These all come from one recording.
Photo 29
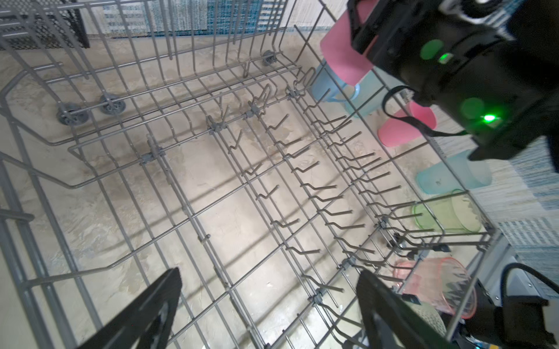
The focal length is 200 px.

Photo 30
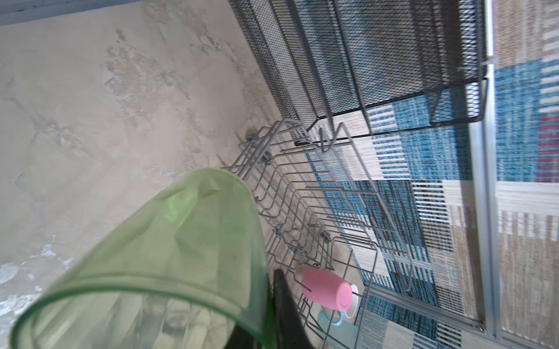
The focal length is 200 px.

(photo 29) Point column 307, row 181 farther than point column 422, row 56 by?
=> 0.219 m.
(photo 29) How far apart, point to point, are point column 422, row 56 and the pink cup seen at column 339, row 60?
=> 0.101 m.
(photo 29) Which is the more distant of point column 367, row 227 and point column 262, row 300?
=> Point column 367, row 227.
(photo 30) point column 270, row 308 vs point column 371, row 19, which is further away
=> Point column 371, row 19.
